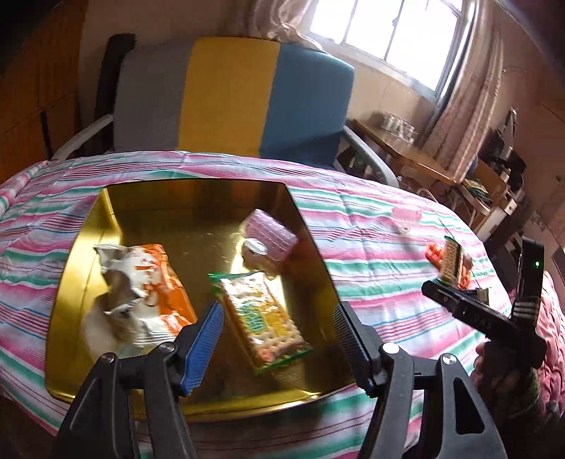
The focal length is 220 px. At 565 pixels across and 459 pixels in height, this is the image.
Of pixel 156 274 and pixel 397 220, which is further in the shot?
pixel 397 220

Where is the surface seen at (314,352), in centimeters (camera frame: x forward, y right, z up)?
(20.4, 3.8, -11.0)

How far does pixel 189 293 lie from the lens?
0.716 feet

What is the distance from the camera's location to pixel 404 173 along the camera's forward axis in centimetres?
132.3

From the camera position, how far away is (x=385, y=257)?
1.104ft

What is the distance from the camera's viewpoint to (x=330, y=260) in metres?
0.304

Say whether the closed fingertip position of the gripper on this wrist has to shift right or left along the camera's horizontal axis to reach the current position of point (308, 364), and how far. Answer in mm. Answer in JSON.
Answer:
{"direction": "right", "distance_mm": 31}

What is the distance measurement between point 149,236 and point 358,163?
1.303 meters

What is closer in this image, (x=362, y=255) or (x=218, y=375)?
(x=218, y=375)

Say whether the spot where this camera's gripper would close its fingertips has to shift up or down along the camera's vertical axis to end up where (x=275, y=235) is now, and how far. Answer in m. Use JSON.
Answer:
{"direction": "up", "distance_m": 0.048}

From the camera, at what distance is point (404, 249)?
36.9 cm

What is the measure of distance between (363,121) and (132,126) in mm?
1330

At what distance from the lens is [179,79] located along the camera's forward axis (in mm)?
658

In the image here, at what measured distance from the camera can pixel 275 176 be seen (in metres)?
0.418

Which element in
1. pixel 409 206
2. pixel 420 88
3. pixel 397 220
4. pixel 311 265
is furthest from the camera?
pixel 420 88

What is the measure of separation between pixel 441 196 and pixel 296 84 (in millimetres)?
1413

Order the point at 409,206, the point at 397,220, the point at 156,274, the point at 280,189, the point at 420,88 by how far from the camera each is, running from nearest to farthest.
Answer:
the point at 156,274
the point at 280,189
the point at 397,220
the point at 409,206
the point at 420,88

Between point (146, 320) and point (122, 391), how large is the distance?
98mm

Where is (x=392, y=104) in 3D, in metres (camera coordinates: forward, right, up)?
(1.068, 0.767, 0.948)

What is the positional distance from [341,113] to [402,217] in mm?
725

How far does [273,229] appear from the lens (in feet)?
0.845

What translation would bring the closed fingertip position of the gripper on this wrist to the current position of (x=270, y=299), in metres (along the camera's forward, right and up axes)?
(0.075, -0.007, -0.017)

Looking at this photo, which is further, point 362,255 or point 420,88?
point 420,88

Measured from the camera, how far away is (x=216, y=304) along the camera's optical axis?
11.2 cm

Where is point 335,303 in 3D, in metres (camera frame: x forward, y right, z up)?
(0.198, 0.055, -0.055)

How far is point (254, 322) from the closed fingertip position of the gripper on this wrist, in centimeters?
6.5

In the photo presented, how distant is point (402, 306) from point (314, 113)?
89.1 centimetres
